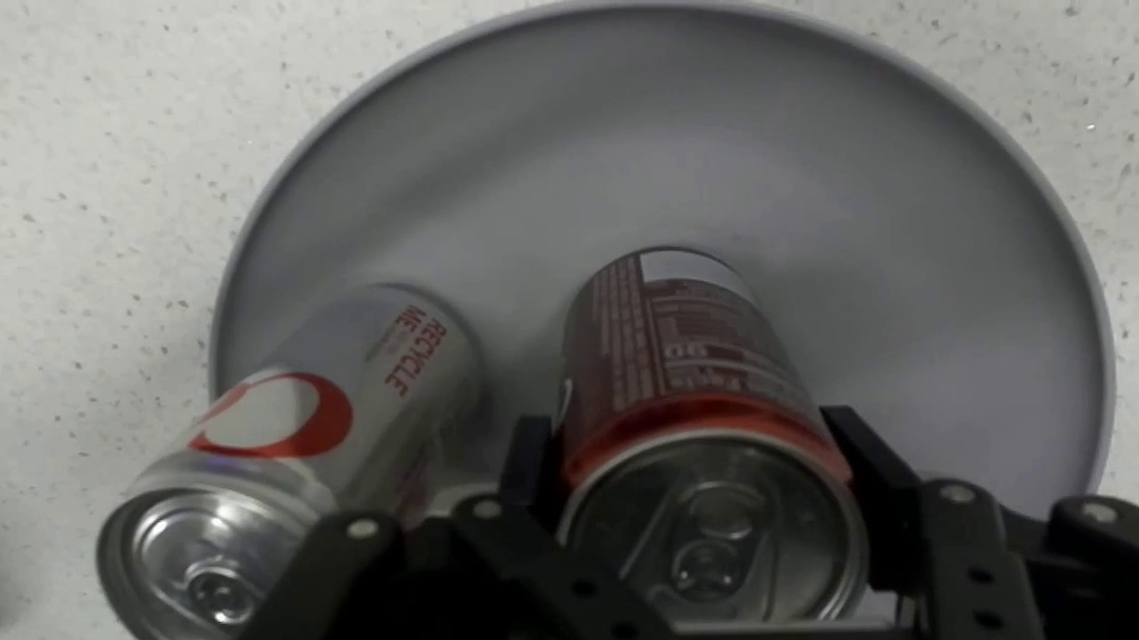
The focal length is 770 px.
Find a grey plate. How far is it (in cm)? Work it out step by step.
Position in the image: (593, 133)
Edge pixels: (258, 205), (1094, 277)
Apparent size = √((1094 − 258)² + (277 − 205)²) = 839 px
True size ≈ 21.7 cm
Distance = focal length × true size / apparent size = 770 × 21.7 / 839 = 19.9 cm
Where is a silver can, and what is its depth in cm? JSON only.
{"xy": [321, 440], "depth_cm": 15.7}
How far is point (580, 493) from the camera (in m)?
0.141
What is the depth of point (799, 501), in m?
0.139
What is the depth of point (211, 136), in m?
0.219
